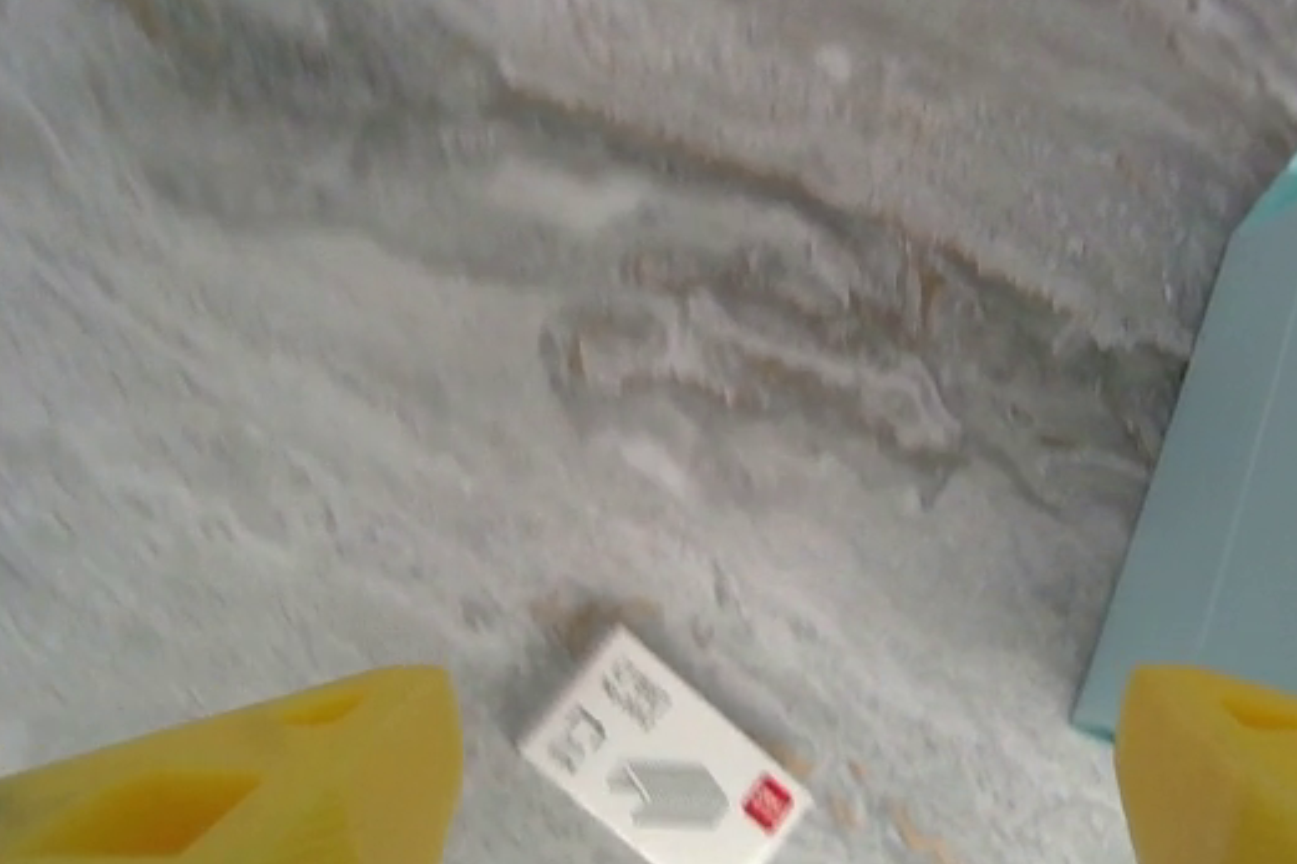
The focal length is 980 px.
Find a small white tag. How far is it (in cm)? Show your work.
Position in the image: (663, 770)
Edges: (567, 688), (772, 858)
Span in pixels = sqrt((772 - 567)**2 + (858 - 688)**2) = 266 px
Real span ~ 5.4 cm
Distance = focal length * real span / span in pixels = 980 * 5.4 / 266 = 19.9 cm
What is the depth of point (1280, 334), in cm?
23.5
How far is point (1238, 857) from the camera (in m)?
0.070
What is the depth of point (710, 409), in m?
0.227
